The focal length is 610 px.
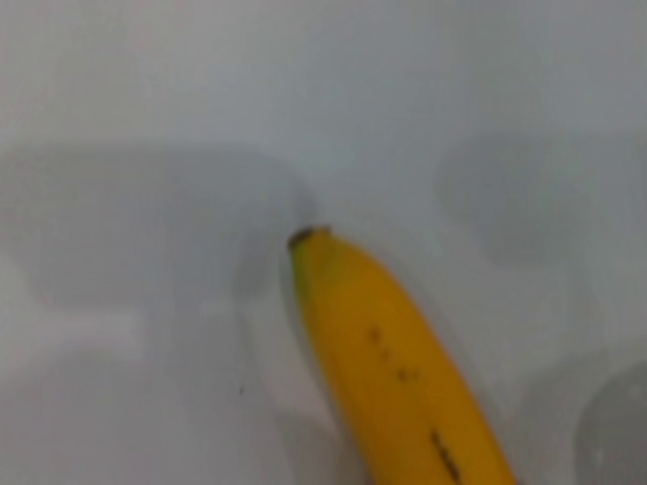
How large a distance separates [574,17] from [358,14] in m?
0.10

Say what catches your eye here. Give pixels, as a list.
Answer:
- banana (403, 374)

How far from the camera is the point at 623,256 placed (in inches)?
9.62

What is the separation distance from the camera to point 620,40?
277 mm

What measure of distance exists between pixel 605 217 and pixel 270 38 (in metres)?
0.15

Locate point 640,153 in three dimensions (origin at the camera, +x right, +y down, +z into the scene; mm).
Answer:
(136, -39, 261)

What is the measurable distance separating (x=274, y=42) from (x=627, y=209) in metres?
0.15

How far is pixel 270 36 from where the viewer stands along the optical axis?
0.23 metres

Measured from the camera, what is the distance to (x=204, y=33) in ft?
0.72

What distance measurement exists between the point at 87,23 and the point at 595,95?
0.20 meters

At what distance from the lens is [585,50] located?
0.880ft

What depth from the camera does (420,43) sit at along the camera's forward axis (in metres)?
0.24

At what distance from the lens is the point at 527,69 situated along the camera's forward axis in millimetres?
256

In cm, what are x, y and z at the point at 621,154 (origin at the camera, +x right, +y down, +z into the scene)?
(12.7, -3.8, 25.9)

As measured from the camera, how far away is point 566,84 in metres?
0.26
